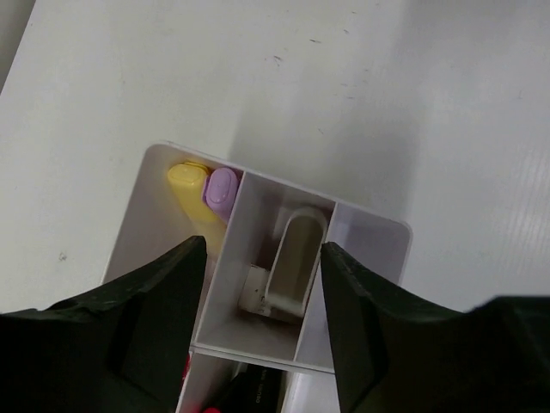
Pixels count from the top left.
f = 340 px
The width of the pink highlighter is 1.8 centimetres.
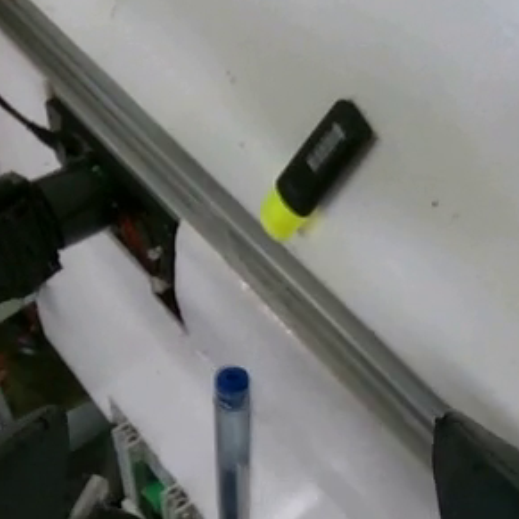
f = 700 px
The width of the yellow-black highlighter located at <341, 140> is 2.5 centimetres.
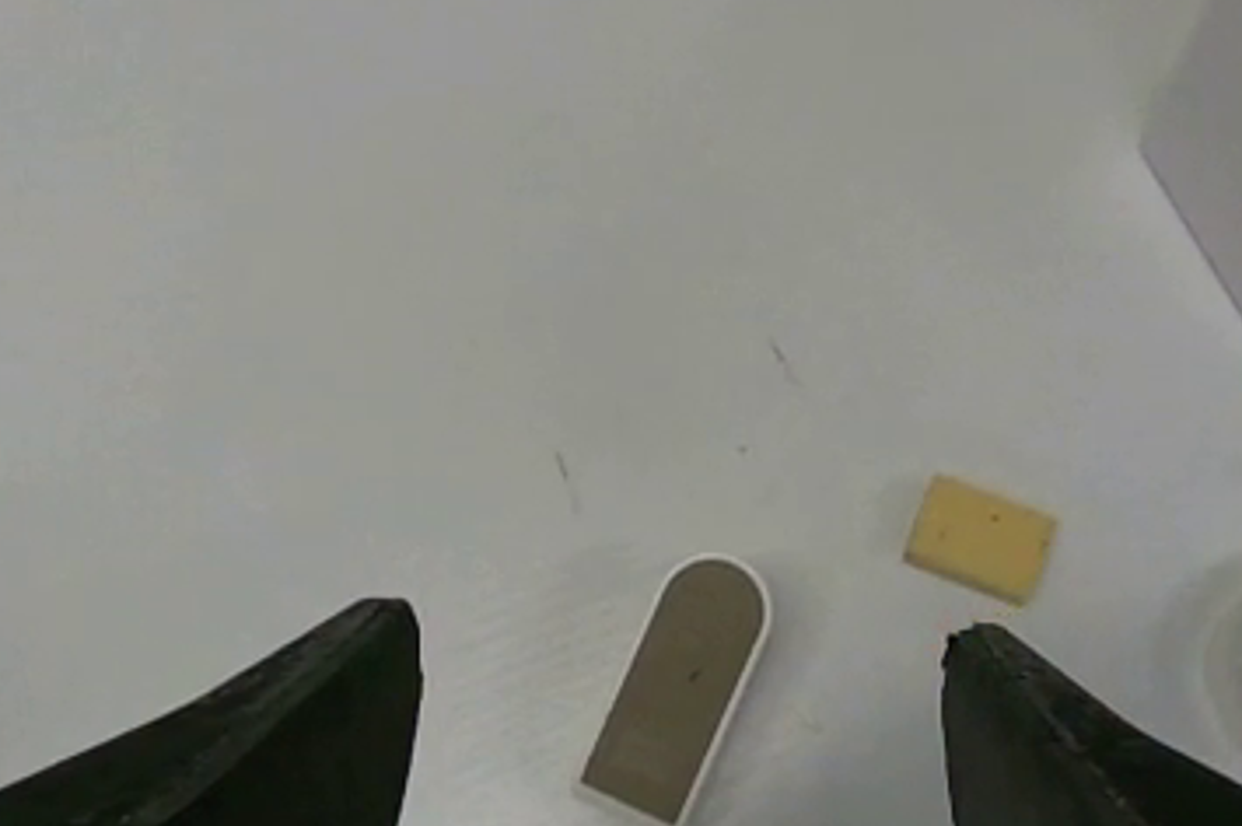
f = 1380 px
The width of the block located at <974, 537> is 2.4 centimetres.
